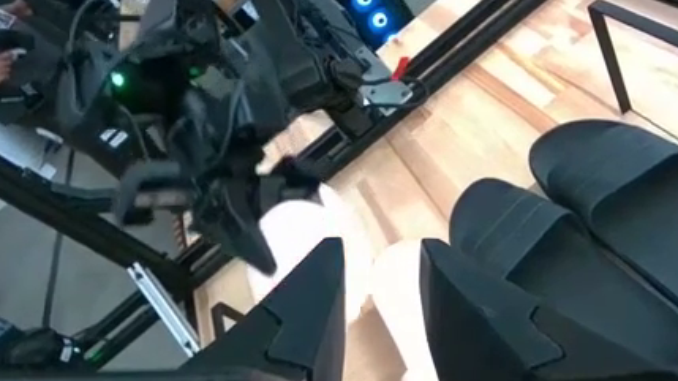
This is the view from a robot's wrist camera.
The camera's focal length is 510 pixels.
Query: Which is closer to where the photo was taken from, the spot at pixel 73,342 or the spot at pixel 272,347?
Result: That would be the spot at pixel 272,347.
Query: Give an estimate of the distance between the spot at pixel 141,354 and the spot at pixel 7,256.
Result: Estimated: 351.8 cm.
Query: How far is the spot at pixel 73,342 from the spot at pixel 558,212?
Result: Somewhere around 78.0 cm.
